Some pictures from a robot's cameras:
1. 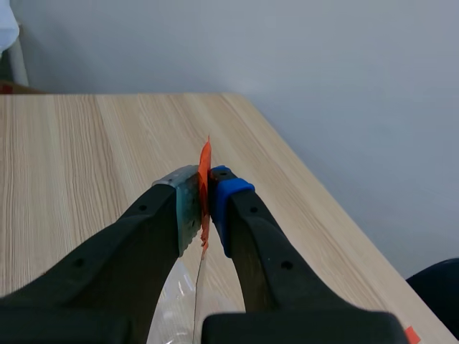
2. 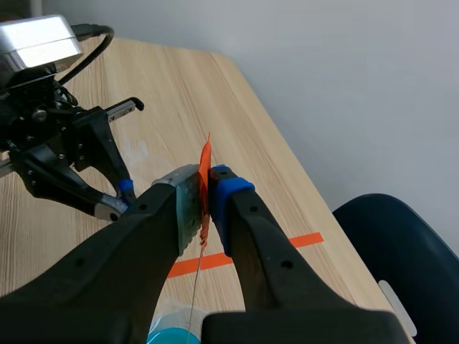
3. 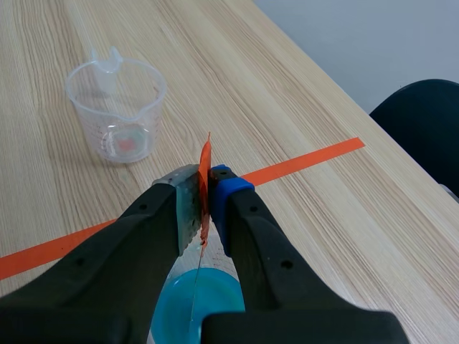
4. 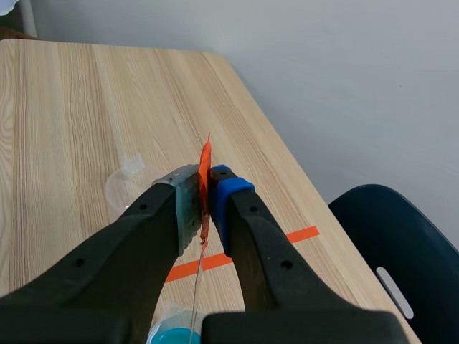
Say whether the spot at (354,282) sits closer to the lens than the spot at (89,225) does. nope
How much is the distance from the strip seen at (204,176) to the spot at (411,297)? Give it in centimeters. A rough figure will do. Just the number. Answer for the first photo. 50
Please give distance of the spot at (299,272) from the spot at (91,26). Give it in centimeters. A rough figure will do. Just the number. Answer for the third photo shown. 55
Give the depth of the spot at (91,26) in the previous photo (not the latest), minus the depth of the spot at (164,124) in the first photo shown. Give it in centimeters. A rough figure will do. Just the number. -14
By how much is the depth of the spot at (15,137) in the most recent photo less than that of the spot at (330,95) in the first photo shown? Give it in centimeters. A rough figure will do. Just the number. 26
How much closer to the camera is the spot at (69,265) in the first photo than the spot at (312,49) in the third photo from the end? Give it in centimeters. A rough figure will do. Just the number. 78
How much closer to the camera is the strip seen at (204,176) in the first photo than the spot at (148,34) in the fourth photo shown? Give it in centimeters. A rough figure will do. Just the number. 79
